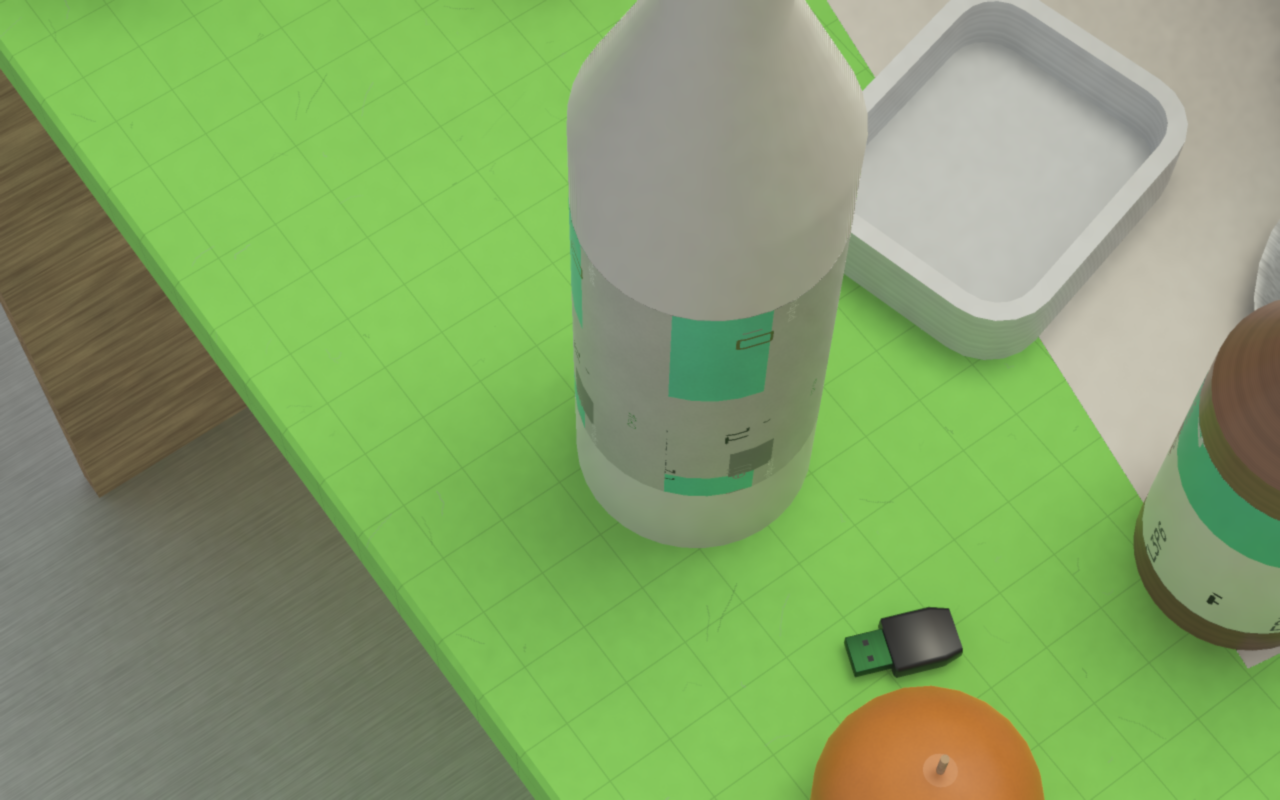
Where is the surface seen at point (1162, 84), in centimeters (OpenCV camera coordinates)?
(17.6, -10.6, 78.6)

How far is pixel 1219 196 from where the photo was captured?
0.80m

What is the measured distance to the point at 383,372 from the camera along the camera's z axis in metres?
0.77

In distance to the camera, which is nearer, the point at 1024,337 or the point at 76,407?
the point at 1024,337

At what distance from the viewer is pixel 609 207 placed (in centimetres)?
57.6

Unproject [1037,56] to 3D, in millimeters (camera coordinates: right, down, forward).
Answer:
(138, -119, 813)

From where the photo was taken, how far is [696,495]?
0.70m

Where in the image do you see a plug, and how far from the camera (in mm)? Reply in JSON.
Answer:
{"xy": [906, 643], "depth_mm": 716}

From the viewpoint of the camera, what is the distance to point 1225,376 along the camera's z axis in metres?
0.64

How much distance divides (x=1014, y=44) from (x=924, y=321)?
116 millimetres

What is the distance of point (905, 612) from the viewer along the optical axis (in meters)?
0.72

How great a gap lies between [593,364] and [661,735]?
0.405 feet

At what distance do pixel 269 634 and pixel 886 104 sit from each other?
31.62 inches

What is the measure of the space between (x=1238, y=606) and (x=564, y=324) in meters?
0.23

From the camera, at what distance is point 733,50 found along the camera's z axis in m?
0.53

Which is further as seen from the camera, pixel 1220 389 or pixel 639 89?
pixel 1220 389

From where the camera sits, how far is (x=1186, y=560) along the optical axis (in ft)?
2.28

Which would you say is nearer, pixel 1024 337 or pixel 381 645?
pixel 1024 337
